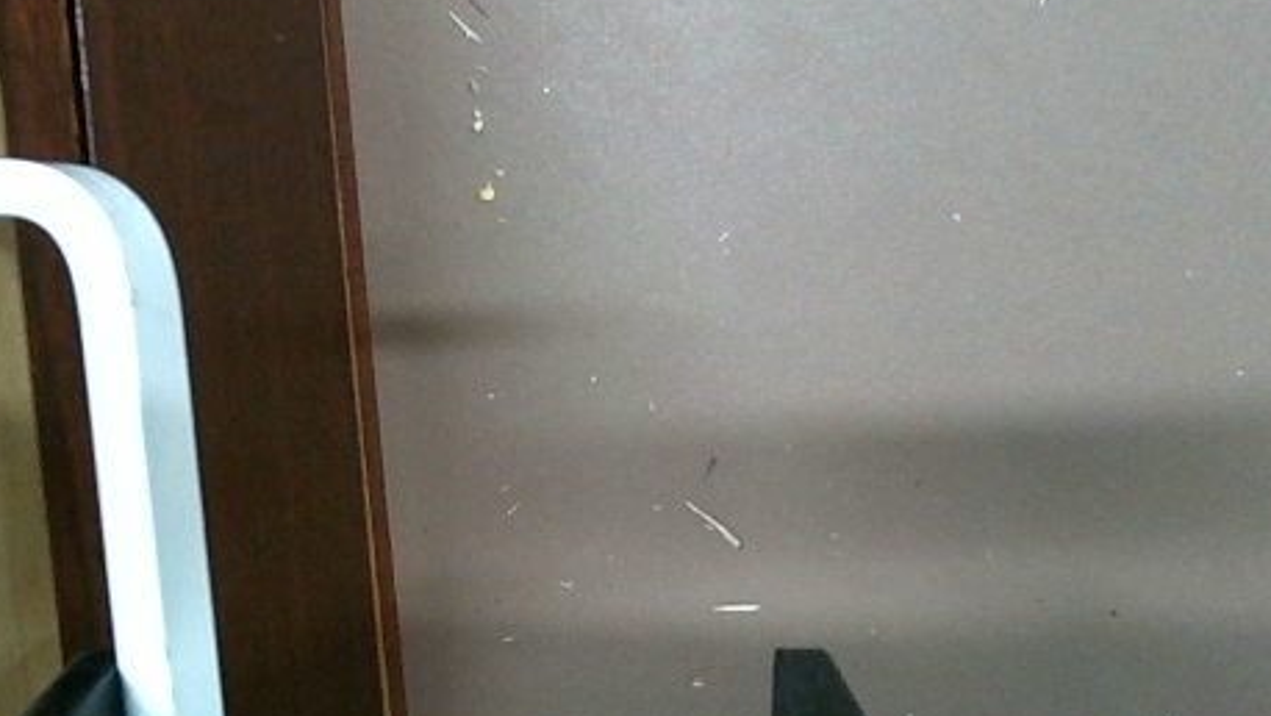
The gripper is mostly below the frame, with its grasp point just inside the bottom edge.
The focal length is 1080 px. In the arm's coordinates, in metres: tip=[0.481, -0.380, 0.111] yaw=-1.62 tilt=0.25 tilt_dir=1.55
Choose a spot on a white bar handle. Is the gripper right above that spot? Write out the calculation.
White bar handle: pixel (106, 231)
Going straight down, the gripper lands at: (599, 475)
Offset right in the picture ~ -0.033 m
Offset up in the picture ~ 0.071 m
Picture right, in the arm's axes = (cos(yaw), sin(yaw)) = (cos(-1.62), sin(-1.62)) = (-0.049, -0.999)
Picture up, in the arm's axes = (-sin(yaw), cos(yaw)) = (0.999, -0.049)
Move = offset right * picture right + offset up * picture up = -0.033 * (-0.049, -0.999) + 0.071 * (0.999, -0.049) = (0.073, 0.029) m
New position = tip + move = (0.481, -0.380) + (0.073, 0.029) = (0.554, -0.351) m
Length of the move = sqrt(0.073**2 + 0.029**2) = 0.079 m
Lined up (within 0.02 m)? 0.079 >= 0.02, so no
